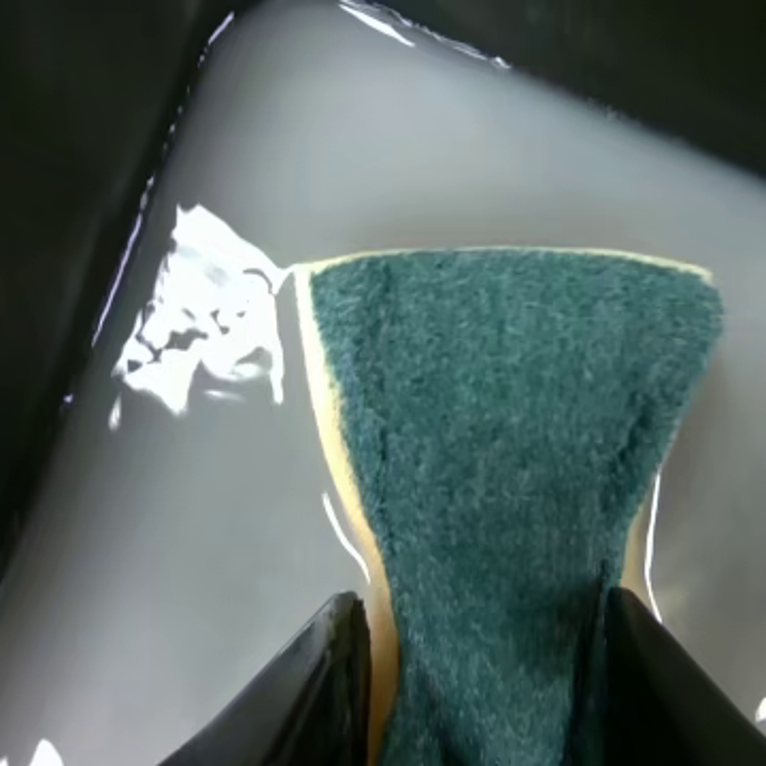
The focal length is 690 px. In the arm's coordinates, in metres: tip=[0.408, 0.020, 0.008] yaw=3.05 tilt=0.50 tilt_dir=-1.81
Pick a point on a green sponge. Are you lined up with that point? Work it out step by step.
Green sponge: at (507, 360)
Where the gripper would land: (479, 628)
Gap right in the picture: about 0.002 m
Gap up in the picture: about 0.036 m
Picture right, in the arm's axes = (cos(yaw), sin(yaw)) = (cos(3.05), sin(3.05)) = (-0.996, 0.091)
Picture up, in the arm's axes = (-sin(yaw), cos(yaw)) = (-0.091, -0.996)
Move = gap right * picture right + gap up * picture up = 0.002 * (-0.996, 0.091) + 0.036 * (-0.091, -0.996) = (-0.005, -0.036) m
Target = tip + move = (0.408, 0.020) + (-0.005, -0.036) = (0.403, -0.016) m
Distance to move = sqrt((-0.005)^2 + (-0.036)^2) = 0.036 m
Lined up (within 0.02 m)? 0.036 >= 0.02, so no
